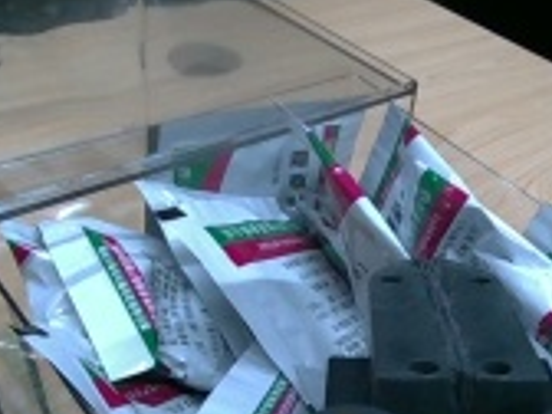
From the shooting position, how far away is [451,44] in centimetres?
57.6

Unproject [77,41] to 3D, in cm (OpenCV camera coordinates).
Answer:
(-9.2, -7.7, 35.8)

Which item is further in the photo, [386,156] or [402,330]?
[386,156]

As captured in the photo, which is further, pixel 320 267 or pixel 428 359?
pixel 320 267

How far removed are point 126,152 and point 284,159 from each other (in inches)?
2.45

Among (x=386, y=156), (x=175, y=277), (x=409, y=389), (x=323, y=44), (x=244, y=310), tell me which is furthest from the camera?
(x=323, y=44)

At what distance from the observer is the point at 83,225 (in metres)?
0.204

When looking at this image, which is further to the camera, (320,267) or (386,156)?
(386,156)

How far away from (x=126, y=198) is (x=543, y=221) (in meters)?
0.117

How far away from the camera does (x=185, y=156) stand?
0.198 m

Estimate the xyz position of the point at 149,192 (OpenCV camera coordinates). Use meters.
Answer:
(-0.036, -0.004, 0.214)

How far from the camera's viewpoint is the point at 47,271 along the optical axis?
192 millimetres

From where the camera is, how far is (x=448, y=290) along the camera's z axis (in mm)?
108

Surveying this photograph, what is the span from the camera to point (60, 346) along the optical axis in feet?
0.461

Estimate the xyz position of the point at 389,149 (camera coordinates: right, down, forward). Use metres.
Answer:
(0.038, -0.019, 0.238)

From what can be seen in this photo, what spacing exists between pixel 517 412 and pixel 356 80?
18.7cm

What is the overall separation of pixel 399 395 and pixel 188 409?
102 millimetres

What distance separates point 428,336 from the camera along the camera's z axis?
8.8 cm

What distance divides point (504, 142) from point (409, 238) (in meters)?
0.266

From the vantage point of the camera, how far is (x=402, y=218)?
217 millimetres

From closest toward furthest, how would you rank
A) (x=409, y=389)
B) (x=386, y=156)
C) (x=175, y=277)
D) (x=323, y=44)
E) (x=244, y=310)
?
(x=409, y=389), (x=244, y=310), (x=175, y=277), (x=386, y=156), (x=323, y=44)

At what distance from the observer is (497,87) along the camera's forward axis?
519mm

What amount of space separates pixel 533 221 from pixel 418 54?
380 millimetres
